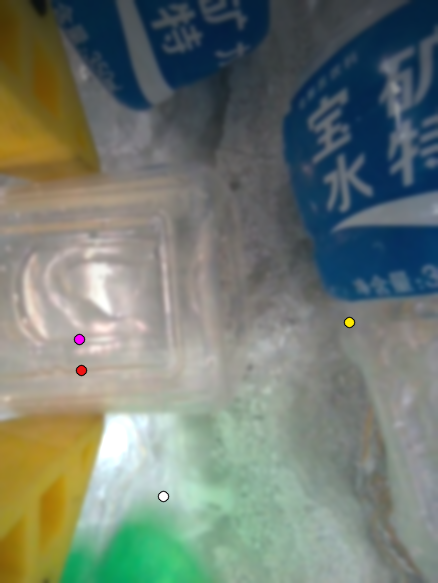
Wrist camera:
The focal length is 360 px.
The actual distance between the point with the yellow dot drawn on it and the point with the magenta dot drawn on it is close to 3.3 inches.
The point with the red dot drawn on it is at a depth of 3.4 inches.
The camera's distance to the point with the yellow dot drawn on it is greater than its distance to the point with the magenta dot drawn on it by 1.4 inches.
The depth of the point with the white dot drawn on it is 5.4 inches.
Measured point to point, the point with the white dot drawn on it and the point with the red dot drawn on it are 3.1 inches apart.
